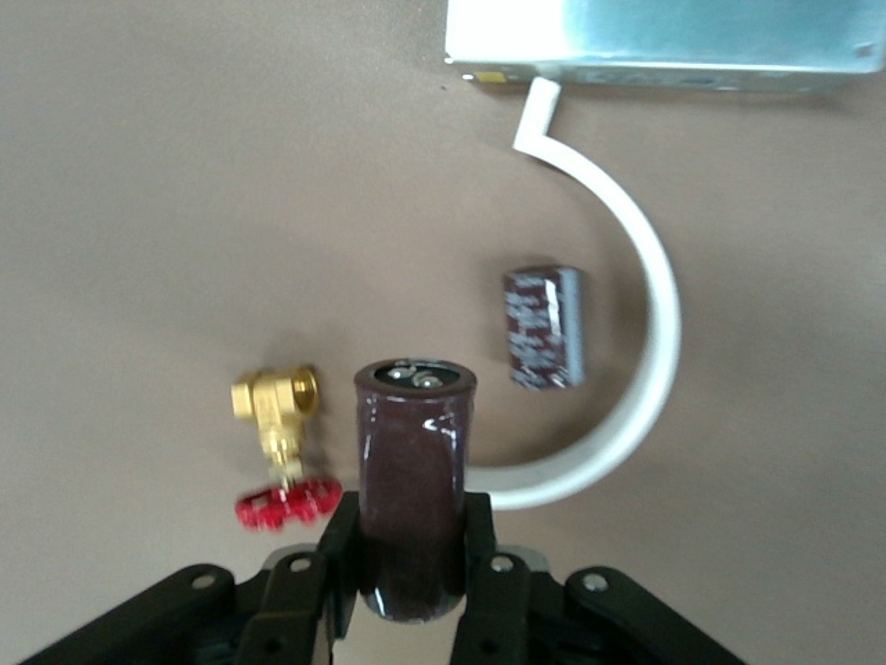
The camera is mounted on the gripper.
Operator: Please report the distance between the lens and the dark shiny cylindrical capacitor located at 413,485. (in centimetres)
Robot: 12.8 centimetres
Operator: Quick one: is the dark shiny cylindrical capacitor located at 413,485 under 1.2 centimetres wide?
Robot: no
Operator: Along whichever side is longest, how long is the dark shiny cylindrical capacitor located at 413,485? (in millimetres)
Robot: 66 millimetres
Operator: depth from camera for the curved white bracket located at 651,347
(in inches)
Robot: 8.9 inches
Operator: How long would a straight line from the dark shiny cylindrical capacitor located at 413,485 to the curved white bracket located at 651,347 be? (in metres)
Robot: 0.140 metres
